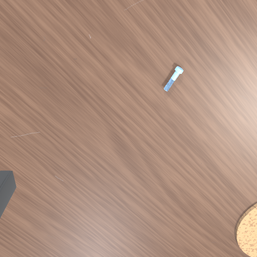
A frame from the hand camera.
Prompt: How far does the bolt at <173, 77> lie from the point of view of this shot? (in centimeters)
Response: That's 25.8 cm.

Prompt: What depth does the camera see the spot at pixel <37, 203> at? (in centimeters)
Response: It's 32.8 cm away.

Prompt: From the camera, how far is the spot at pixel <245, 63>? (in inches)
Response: Roughly 10.1 in.

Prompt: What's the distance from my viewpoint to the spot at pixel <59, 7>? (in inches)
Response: The camera is 9.5 in from the spot at pixel <59, 7>.

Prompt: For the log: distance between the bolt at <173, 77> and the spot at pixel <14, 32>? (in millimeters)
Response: ~120 mm

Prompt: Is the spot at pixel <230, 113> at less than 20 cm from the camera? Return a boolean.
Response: false

